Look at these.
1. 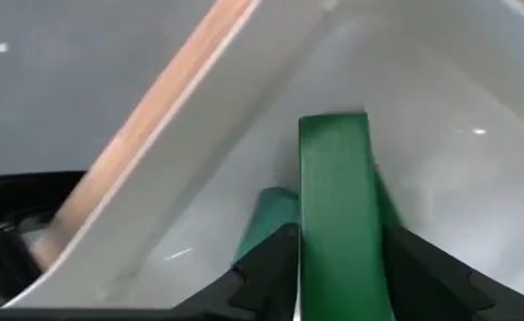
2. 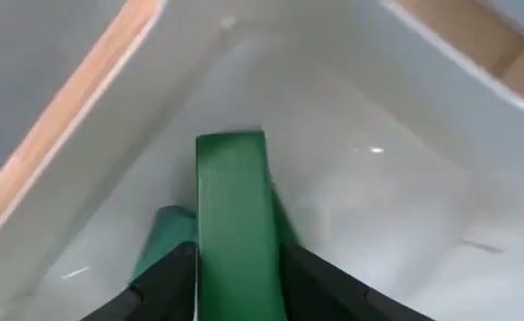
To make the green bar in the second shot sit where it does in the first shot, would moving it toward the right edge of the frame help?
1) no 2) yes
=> 2) yes
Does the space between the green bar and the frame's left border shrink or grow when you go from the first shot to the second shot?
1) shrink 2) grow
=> 1) shrink
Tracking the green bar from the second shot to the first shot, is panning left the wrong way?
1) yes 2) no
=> 1) yes
